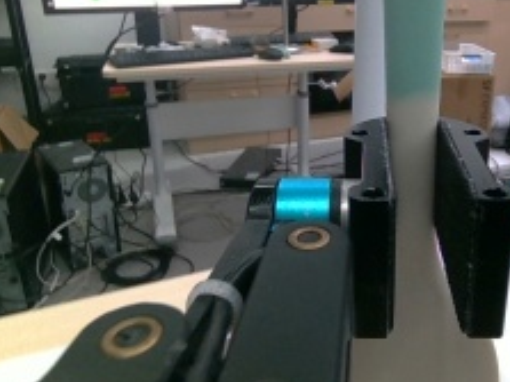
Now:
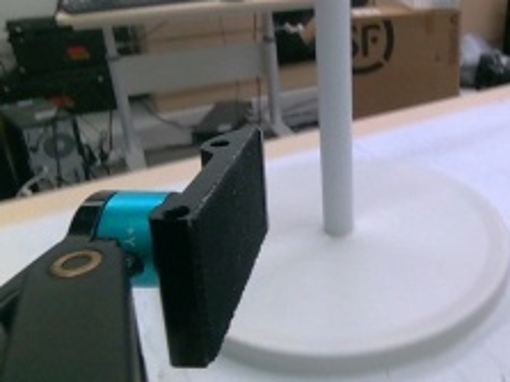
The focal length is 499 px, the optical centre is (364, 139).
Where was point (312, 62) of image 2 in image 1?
[345, 112]
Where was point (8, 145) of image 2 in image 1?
[44, 187]
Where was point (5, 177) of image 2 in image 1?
[39, 219]
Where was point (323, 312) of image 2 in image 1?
out of view
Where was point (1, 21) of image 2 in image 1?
[52, 58]
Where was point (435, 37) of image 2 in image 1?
[467, 101]
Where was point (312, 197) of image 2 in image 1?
hidden
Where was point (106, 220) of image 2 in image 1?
on the gripper
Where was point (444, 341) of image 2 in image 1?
out of view
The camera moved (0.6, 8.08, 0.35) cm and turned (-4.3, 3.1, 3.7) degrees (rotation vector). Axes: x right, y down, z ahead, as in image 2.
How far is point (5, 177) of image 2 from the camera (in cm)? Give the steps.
In image 1: (39, 219)
Lens distortion: small
Corrected for the turn = (39, 219) rotated by (4.3, -3.1, -3.7) degrees = (8, 205)
Shift in y = 205 − 177 = 28 px
Pixels from centre = 205 − 139 = 66 px
Depth = (focal length × move down − pixels from centre × move ahead) ÷ shift = (499 × 8.08 − 66 × 0.35) ÷ 28 = (4031.92 − 23.1) ÷ 28 = 4008.82 ÷ 28 = 143.2 cm
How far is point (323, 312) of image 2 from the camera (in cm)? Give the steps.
In image 1: out of view, so can't triangulate
Depth ≈ 24.6 cm
